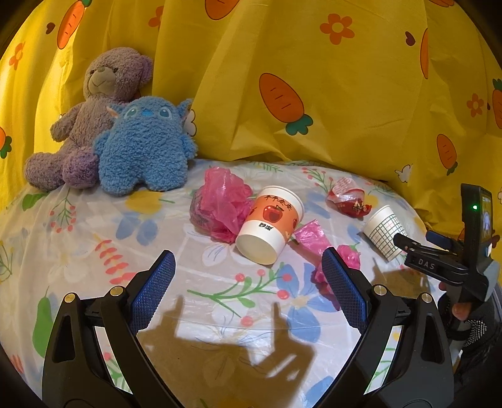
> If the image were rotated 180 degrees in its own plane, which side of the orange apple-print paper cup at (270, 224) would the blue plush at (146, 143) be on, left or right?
Right.
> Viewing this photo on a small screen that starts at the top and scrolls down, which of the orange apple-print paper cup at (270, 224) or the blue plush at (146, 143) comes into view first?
The blue plush.
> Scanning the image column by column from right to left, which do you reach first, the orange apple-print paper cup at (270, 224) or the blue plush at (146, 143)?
The orange apple-print paper cup.
